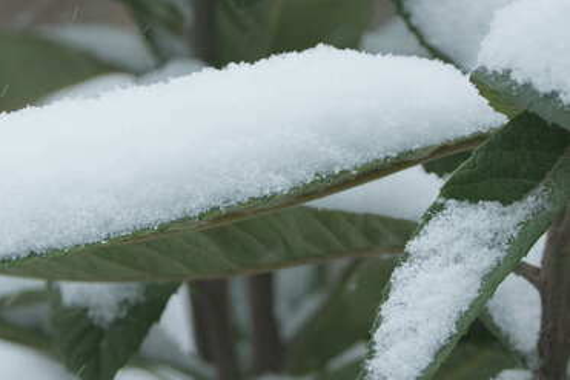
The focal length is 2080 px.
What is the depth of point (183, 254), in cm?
38.1
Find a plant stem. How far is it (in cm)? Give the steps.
Location: (265, 325)
Edges: (260, 274), (269, 373)
Span in pixels = sqrt((269 - 260)**2 + (373 - 274)**2) = 99 px
Real span ~ 2.4 cm
Depth = focal length * real span / span in pixels = 2080 * 2.4 / 99 = 50.4 cm
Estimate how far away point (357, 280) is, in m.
0.50
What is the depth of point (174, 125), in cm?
33.6
